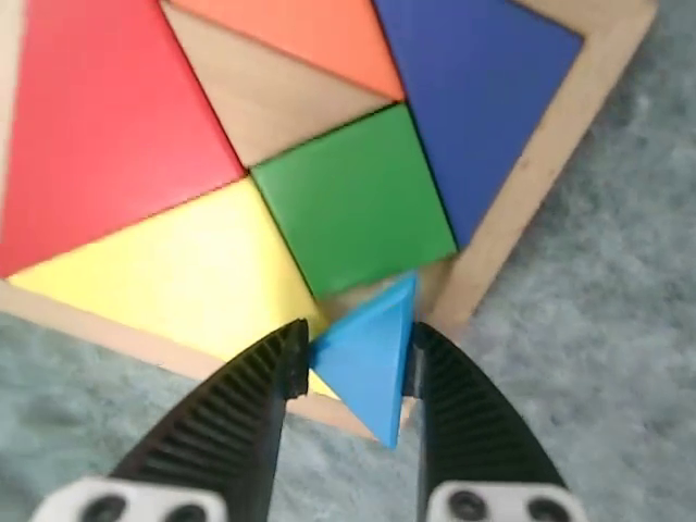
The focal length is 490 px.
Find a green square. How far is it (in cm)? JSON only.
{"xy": [353, 201], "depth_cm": 11.5}
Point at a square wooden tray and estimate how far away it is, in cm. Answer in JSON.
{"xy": [566, 140], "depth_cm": 10.5}
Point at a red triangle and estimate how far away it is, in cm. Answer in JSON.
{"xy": [102, 129], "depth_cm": 11.3}
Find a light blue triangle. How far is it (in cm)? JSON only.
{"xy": [369, 364], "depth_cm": 11.6}
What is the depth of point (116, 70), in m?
0.107
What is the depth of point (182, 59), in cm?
10.5
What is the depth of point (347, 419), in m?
0.144
